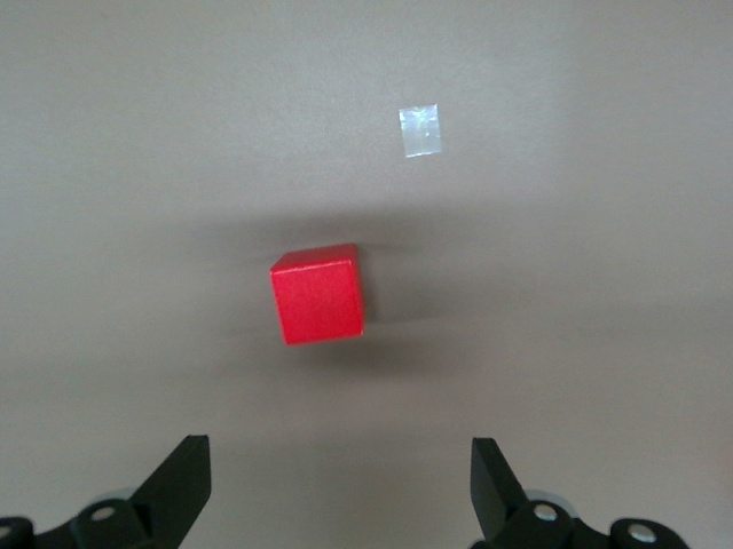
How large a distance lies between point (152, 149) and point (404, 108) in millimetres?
167

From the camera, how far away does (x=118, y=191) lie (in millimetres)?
296

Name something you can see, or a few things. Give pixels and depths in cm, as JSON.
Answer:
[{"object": "block", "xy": [318, 294], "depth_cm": 26.7}]

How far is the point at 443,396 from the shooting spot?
1.103ft

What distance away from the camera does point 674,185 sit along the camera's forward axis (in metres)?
0.298

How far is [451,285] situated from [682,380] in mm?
195

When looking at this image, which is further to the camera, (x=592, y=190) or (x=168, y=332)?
(x=168, y=332)

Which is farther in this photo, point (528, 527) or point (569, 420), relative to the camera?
point (569, 420)

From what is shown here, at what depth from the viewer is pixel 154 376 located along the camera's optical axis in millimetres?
331

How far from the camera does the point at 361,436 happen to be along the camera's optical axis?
1.131ft

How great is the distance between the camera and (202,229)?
304mm

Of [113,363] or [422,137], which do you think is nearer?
[422,137]

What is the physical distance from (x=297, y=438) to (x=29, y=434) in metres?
0.208

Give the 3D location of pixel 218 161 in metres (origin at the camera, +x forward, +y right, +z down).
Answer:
(0.292, -0.100, -0.078)

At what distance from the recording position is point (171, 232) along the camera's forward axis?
304 mm

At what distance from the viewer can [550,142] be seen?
29.0cm

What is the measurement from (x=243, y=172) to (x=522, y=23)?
0.200 metres

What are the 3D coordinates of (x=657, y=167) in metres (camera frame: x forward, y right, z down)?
(0.295, 0.193, -0.075)
